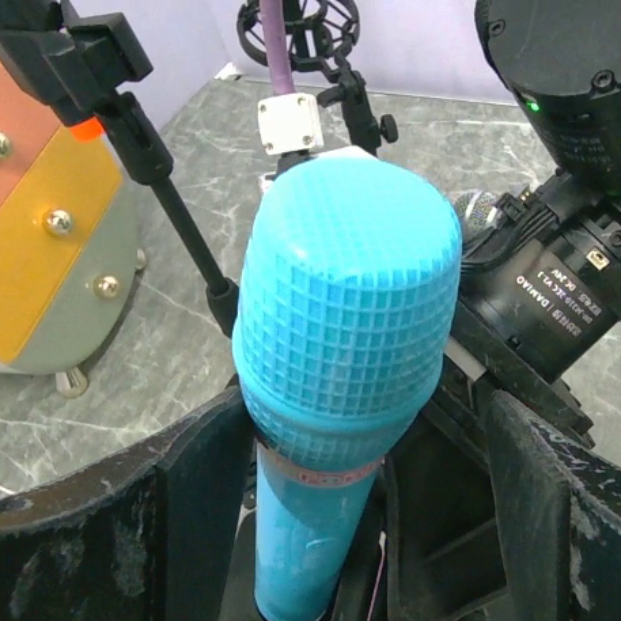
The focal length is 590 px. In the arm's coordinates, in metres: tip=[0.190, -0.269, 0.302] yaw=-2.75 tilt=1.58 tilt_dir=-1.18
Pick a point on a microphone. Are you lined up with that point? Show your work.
Microphone: at (349, 292)
Spot straight below the gripper: (369, 398)
Gap right in the picture: about 0.009 m (as if seen from straight overhead; perspective puts the point's pixel left of the landing spot)
Gap up in the picture: about -0.019 m (as if seen from straight overhead; perspective puts the point's pixel above the landing spot)
Picture right, in the arm's axes = (cos(yaw), sin(yaw)) = (cos(-2.75), sin(-2.75)) = (-0.924, -0.382)
Picture up, in the arm's axes = (-sin(yaw), cos(yaw)) = (0.382, -0.924)
Move = gap right * picture right + gap up * picture up = 0.009 * (-0.924, -0.382) + (-0.019) * (0.382, -0.924) = (-0.016, 0.014) m
Target = tip + move = (0.190, -0.269) + (-0.016, 0.014) = (0.174, -0.255) m
Length of the move = sqrt((-0.016)^2 + 0.014^2) = 0.021 m
Lined up (within 0.02 m)? 0.021 >= 0.02, so no
